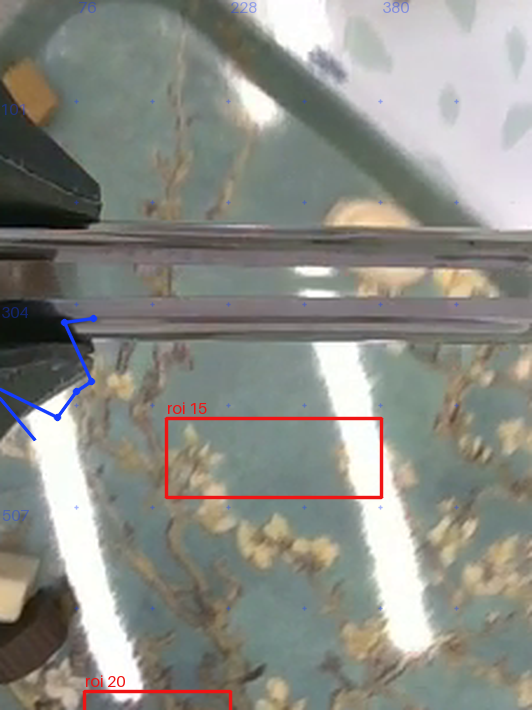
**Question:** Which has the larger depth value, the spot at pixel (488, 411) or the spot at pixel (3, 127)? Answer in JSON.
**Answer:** {"estimate": "spot at pixel (488, 411)"}

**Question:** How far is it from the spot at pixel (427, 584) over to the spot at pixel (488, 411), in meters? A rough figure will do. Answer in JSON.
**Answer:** {"estimate_m": 0.06}

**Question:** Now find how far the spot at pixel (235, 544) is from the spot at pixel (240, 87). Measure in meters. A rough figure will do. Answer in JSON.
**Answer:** {"estimate_m": 0.16}

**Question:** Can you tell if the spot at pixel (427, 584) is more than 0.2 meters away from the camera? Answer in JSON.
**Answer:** {"estimate": true}

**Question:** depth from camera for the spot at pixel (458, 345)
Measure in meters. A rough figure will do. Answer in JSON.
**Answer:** {"estimate_m": 0.32}

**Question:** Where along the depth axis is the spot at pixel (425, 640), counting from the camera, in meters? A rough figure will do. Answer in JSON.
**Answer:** {"estimate_m": 0.33}

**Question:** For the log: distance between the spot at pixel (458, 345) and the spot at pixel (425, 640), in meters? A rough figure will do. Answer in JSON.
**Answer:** {"estimate_m": 0.11}

